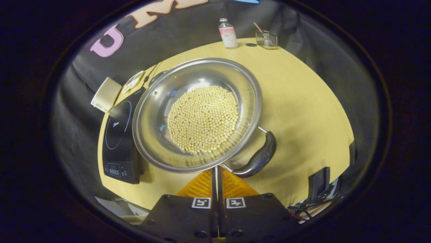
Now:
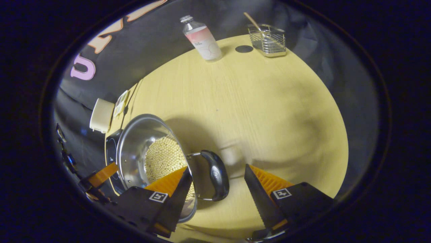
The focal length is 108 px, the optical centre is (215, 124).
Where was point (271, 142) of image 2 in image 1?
[281, 80]
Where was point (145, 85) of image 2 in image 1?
[168, 64]
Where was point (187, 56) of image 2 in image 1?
[209, 47]
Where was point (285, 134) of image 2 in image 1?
[286, 77]
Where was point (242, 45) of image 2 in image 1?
[250, 43]
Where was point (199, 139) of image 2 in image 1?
hidden
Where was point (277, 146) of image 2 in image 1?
[285, 81]
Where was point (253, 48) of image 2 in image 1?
[257, 44]
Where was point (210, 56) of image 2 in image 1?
[231, 45]
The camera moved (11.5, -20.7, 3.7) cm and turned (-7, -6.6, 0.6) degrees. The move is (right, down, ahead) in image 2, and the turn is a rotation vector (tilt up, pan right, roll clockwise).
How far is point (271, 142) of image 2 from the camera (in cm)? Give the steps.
Match in image 1: (281, 80)
Lens distortion: too large to triangulate
Depth by eye: about 16.5 cm
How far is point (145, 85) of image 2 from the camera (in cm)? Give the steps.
Match in image 1: (168, 64)
Lens distortion: too large to triangulate
Depth by eye: about 38.4 cm
